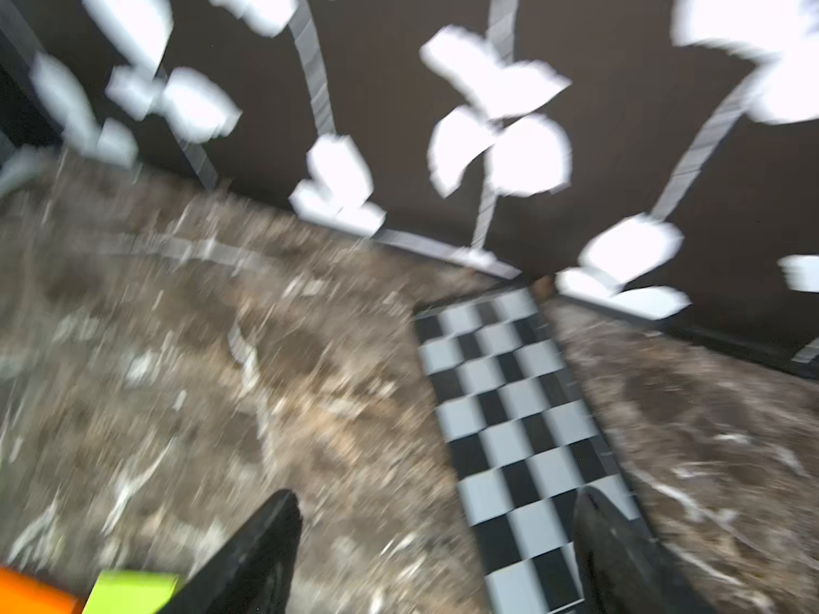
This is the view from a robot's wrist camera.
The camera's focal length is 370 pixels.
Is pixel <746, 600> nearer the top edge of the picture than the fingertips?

no

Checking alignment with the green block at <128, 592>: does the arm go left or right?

left

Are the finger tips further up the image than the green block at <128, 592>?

yes

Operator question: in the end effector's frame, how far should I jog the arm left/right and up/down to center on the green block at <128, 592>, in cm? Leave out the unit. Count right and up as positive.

[-22.4, -21.5]

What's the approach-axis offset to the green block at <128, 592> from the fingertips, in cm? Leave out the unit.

8.5

